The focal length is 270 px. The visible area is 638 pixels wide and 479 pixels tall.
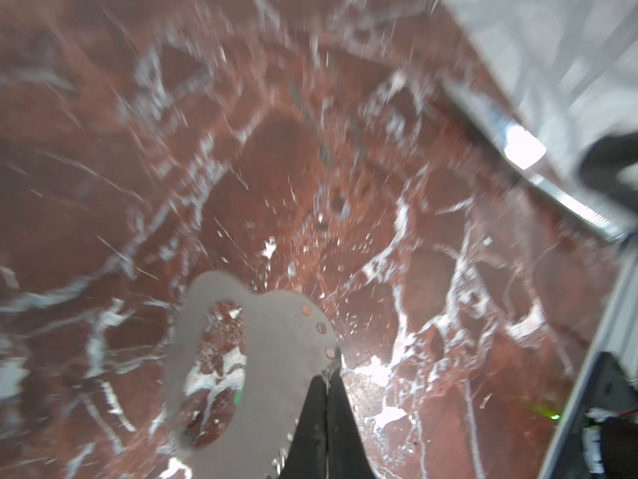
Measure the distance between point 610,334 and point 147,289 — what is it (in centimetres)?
51.8

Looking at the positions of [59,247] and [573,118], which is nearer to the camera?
[59,247]

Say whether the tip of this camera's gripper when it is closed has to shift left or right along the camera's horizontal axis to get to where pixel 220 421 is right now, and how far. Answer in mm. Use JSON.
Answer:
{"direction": "left", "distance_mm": 66}

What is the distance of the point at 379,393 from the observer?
21.7cm

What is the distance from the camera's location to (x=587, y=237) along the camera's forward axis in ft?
1.194

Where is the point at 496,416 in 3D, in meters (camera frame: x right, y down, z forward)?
(0.169, 0.156, 0.249)

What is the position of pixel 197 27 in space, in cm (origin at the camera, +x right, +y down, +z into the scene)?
(-10.4, -17.2, 23.6)

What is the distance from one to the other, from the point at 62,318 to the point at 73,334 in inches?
0.43

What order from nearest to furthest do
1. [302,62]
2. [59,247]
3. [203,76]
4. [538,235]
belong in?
[59,247], [203,76], [302,62], [538,235]

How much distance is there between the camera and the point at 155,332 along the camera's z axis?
0.582 feet

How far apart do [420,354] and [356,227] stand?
12.0cm

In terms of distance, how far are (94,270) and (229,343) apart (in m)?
0.095

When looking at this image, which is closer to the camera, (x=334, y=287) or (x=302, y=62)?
(x=334, y=287)

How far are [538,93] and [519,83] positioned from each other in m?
0.031

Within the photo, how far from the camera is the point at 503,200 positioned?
322 millimetres

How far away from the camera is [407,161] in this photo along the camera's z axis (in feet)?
0.928

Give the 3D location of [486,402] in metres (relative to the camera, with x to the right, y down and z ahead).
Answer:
(0.159, 0.144, 0.249)

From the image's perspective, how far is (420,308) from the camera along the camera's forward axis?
0.248 metres

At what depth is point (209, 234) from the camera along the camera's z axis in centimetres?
20.1

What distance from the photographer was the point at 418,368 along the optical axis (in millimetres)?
233

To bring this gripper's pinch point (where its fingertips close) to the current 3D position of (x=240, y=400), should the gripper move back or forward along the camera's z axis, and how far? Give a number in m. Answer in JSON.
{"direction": "forward", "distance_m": 0.086}

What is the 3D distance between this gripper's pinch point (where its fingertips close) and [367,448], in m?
0.151

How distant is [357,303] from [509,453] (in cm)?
19.9

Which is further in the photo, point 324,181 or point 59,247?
point 324,181

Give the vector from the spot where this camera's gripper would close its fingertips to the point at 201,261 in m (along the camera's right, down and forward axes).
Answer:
(-0.086, -0.036, 0.101)

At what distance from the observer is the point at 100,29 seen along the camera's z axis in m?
0.208

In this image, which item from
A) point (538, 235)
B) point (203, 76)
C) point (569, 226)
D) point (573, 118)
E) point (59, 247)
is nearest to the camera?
point (59, 247)
